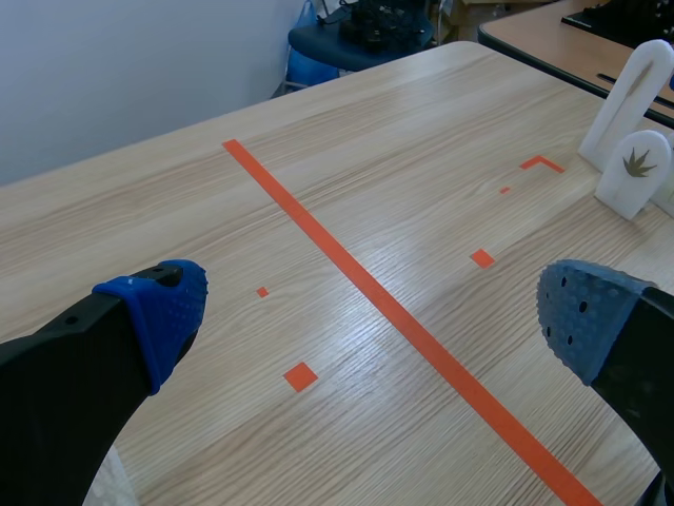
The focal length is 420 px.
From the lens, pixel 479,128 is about 579 mm away.
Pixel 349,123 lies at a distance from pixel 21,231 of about 404 mm.
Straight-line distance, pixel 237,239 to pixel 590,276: 368 mm.
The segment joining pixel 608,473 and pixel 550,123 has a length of 479 mm.
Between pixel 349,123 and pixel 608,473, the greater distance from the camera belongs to pixel 349,123.
